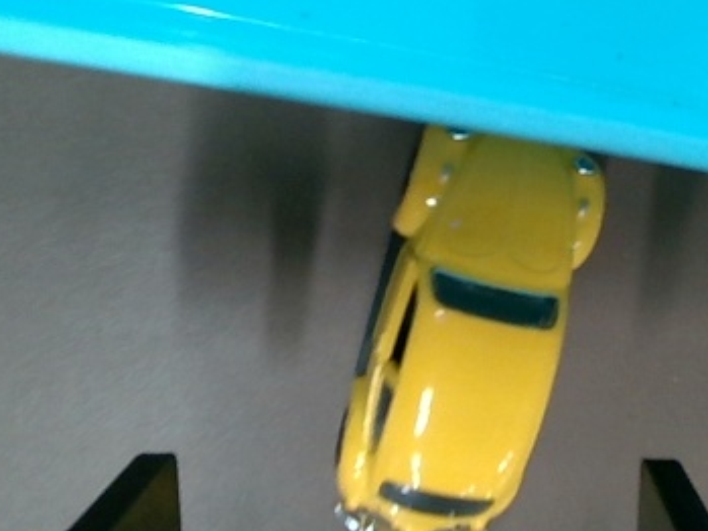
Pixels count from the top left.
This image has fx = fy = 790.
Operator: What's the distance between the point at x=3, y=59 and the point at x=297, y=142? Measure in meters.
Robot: 0.071 m
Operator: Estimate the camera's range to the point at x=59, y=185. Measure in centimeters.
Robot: 20.3 cm
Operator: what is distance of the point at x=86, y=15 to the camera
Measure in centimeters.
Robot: 14.6 cm
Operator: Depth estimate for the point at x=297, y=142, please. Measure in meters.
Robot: 0.200 m
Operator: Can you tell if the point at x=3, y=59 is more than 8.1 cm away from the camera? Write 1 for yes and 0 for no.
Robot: 1
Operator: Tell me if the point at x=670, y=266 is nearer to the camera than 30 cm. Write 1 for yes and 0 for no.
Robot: 1
